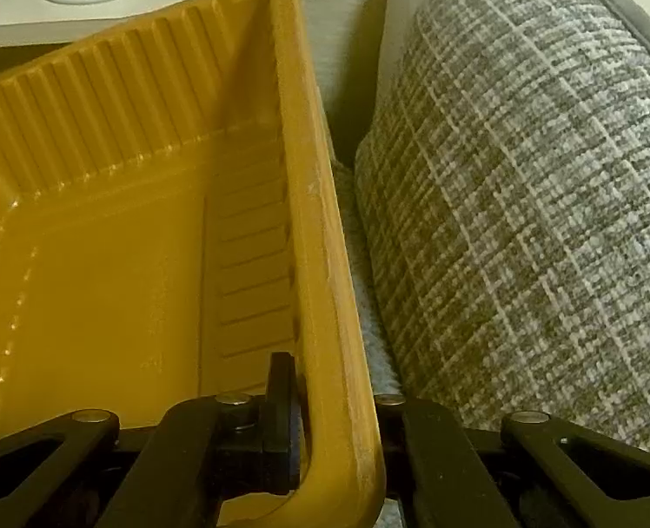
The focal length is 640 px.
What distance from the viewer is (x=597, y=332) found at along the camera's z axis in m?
0.190

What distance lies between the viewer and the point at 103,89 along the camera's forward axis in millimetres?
296

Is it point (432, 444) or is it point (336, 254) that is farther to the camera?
point (336, 254)

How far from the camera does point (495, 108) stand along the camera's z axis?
9.35 inches

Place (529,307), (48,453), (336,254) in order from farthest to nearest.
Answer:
1. (529,307)
2. (336,254)
3. (48,453)

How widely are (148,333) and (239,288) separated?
0.116ft

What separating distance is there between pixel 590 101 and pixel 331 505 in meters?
0.181

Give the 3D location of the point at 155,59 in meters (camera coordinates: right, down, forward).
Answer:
(-0.081, -0.097, 0.292)

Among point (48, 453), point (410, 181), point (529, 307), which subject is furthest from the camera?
point (410, 181)

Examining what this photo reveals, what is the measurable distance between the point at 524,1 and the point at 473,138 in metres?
0.065

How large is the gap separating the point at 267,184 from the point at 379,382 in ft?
0.305

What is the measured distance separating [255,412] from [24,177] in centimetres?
24.8

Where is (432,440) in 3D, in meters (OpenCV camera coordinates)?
(0.015, 0.024, 0.085)

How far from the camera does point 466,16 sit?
0.857 feet

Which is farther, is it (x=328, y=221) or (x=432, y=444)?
(x=328, y=221)

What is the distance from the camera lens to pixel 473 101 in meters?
0.247

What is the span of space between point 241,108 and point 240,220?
93mm

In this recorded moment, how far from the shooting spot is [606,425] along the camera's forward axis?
0.179 m

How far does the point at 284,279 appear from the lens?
0.677ft

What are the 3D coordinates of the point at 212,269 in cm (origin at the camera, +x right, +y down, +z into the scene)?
(-3.9, 0.2, 22.5)

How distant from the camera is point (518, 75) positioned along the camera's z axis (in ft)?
0.763

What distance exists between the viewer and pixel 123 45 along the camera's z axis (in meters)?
0.287

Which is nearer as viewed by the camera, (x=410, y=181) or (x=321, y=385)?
(x=321, y=385)
